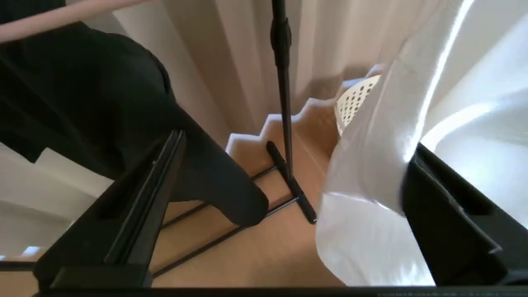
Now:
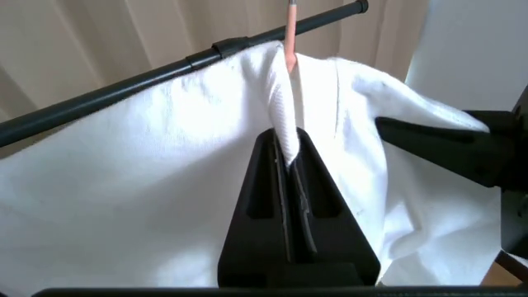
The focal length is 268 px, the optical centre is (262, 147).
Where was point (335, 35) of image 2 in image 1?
out of view
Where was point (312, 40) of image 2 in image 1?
out of view
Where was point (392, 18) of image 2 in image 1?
out of view
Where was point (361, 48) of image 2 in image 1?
out of view
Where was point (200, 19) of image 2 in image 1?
out of view
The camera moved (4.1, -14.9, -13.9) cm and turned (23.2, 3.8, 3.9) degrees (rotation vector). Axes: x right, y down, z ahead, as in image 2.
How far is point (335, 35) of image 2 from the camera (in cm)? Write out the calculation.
Same point in image 1: out of view, so can't triangulate
Depth ≈ 73.4 cm
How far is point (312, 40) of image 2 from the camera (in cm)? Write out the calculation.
Same point in image 1: out of view, so can't triangulate
Depth ≈ 71.5 cm
